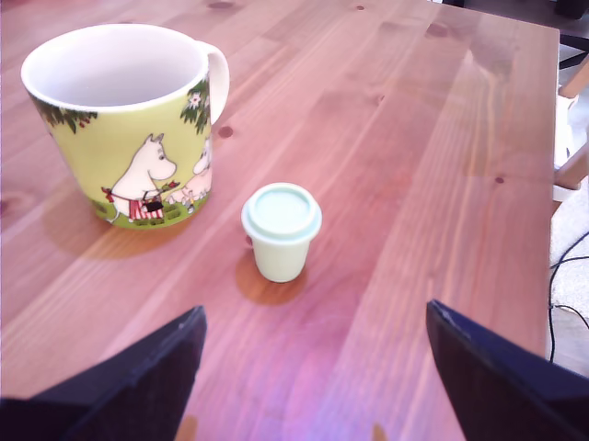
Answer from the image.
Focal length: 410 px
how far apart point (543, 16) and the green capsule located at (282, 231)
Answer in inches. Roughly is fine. 114 in
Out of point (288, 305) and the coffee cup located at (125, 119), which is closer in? The coffee cup located at (125, 119)
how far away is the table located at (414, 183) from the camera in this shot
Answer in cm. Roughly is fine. 27 cm
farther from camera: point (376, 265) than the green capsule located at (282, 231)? Yes
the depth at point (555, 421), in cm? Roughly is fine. 7 cm
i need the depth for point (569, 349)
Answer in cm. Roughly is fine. 102 cm
